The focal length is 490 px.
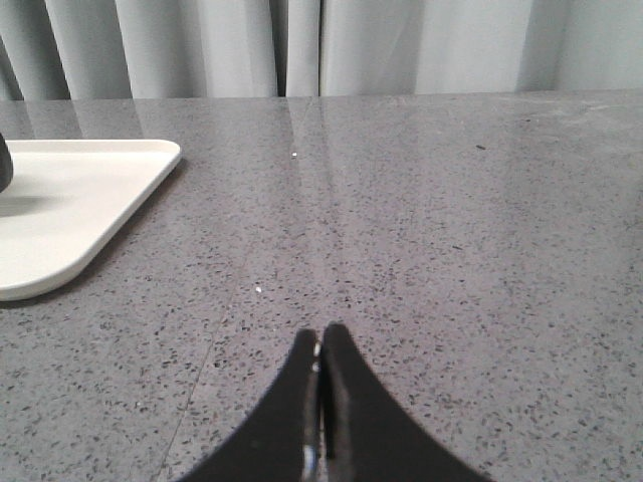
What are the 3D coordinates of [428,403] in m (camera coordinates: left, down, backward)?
(-0.042, 0.067, -0.192)

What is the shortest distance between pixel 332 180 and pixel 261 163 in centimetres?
7.2

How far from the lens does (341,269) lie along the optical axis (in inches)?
10.83

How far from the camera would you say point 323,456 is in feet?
0.303

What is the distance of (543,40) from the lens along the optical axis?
0.576 metres

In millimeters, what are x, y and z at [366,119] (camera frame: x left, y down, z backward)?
(-50, -114, -517)

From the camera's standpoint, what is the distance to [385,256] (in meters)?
0.286

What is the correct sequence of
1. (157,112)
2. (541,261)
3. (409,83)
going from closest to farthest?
(541,261)
(157,112)
(409,83)

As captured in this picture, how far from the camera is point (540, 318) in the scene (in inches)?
9.17

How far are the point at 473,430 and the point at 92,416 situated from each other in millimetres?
144

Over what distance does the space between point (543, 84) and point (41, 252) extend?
57.3 centimetres

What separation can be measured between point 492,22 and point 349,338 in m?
0.565

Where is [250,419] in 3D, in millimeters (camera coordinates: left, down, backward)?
(10, 29, -77)

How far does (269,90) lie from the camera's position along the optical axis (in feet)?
2.021

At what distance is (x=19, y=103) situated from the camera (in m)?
0.628

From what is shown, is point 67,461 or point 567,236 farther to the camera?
point 567,236

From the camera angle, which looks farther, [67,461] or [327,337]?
[67,461]

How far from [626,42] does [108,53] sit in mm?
632

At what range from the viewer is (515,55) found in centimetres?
57.2

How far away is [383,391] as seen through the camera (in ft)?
0.276

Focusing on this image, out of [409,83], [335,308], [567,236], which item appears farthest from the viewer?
[409,83]

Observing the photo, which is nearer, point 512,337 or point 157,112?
point 512,337

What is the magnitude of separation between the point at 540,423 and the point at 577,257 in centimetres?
12.6
